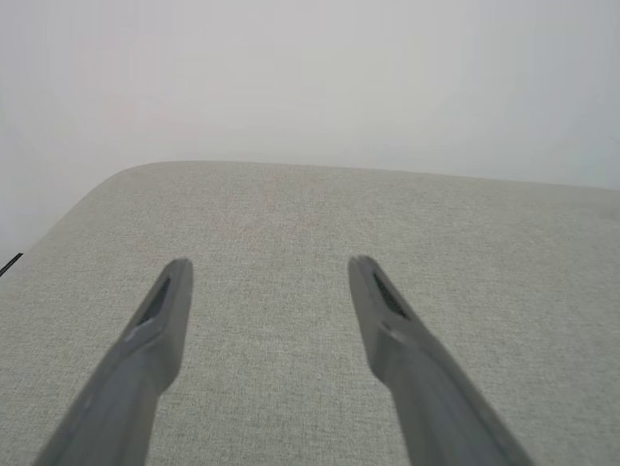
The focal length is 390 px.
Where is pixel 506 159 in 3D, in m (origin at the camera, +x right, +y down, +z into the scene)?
(0.324, -0.123, 0.668)

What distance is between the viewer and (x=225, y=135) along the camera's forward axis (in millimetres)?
643

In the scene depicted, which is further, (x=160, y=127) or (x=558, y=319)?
(x=160, y=127)

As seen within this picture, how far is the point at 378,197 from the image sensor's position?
0.419 meters

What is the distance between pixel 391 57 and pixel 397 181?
0.749 ft

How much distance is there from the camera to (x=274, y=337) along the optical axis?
257mm

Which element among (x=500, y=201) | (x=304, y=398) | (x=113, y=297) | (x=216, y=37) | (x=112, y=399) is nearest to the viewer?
(x=112, y=399)

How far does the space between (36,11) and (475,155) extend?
28.83 inches

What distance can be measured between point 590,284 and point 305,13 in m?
0.470

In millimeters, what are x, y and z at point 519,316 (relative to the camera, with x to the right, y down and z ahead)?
(143, 57, 283)

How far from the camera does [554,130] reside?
2.109 ft

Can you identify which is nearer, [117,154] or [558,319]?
[558,319]

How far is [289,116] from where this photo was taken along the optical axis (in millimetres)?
623

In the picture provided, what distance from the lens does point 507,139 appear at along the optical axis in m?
0.649

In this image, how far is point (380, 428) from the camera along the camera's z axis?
21.8 cm

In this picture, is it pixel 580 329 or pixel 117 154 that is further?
pixel 117 154

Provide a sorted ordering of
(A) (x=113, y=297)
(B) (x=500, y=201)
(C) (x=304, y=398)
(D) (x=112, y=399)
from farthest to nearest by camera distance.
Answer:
(B) (x=500, y=201), (A) (x=113, y=297), (C) (x=304, y=398), (D) (x=112, y=399)

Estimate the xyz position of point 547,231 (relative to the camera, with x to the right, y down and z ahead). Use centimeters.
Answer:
(21.6, -0.2, 37.5)

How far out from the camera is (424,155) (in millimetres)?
661

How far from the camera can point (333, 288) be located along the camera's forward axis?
11.64 inches

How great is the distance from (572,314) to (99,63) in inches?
26.63

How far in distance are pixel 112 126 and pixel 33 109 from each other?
0.145 m

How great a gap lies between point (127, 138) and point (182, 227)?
1.258 feet
